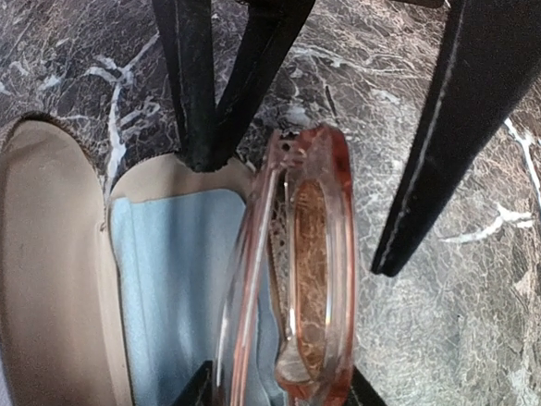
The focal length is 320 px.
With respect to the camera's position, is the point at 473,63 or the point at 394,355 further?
the point at 394,355

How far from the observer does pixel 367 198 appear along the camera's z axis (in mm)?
134

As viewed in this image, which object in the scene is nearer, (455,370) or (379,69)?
(455,370)

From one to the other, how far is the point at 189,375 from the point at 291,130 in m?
0.110

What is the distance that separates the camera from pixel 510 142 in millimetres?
150

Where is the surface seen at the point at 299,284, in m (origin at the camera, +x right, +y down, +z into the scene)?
(0.008, 0.023, 0.086)

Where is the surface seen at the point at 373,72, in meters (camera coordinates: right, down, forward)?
(0.054, -0.069, 0.152)

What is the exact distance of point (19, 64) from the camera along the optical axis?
0.141 metres

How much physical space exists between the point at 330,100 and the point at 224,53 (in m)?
0.059

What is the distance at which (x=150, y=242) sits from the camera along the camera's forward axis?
112mm

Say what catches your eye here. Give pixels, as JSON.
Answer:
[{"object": "open plaid case", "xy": [55, 260]}]

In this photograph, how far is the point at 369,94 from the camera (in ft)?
0.485

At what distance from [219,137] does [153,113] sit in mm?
58

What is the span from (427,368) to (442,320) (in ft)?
0.075

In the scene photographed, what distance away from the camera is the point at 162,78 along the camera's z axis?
0.143 metres

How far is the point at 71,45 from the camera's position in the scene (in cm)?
14.6

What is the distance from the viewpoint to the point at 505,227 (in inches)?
5.36

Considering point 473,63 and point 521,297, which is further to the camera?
point 521,297
